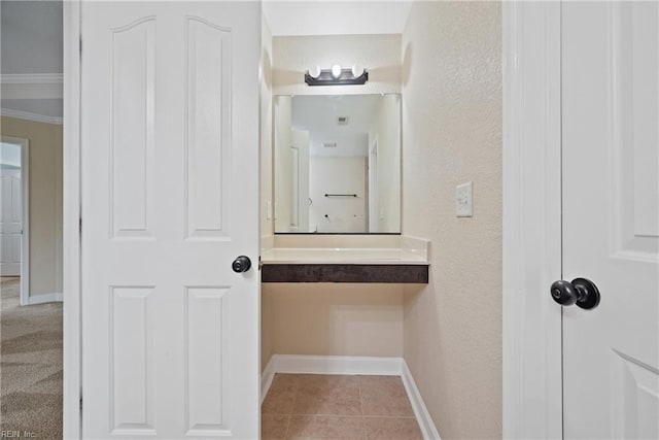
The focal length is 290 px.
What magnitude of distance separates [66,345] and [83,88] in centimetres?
113

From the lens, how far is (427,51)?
1.49 m

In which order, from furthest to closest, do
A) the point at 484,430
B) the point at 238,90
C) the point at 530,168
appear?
1. the point at 238,90
2. the point at 484,430
3. the point at 530,168

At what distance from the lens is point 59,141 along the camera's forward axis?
391 cm

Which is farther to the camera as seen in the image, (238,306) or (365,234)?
(365,234)

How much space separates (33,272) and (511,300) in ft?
17.2

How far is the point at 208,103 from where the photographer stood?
1243mm

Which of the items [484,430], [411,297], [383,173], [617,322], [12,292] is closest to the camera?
[617,322]

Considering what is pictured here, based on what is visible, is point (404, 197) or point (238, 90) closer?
point (238, 90)

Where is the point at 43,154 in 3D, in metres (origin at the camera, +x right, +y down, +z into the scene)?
(-3.75, -0.86, 3.77)

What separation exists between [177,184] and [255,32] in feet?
2.42

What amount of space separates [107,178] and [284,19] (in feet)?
4.98

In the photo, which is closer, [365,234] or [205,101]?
[205,101]

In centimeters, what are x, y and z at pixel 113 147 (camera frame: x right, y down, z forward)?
(-94, -32, 126)

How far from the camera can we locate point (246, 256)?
1233 millimetres

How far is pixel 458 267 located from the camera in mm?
1107

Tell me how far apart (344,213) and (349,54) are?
1.19 metres

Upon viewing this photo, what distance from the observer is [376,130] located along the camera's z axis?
7.20 ft

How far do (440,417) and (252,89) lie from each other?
1646 millimetres

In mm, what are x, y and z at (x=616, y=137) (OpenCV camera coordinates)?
(604, -173, 605)

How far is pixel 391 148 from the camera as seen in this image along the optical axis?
7.01 feet

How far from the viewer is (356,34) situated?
2.11m

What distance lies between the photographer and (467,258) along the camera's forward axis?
1026mm
